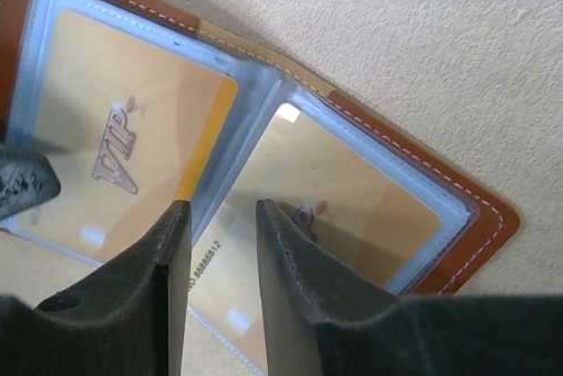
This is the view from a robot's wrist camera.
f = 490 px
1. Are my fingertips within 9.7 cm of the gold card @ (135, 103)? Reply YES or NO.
YES
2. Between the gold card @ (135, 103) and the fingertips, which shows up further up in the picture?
the gold card @ (135, 103)
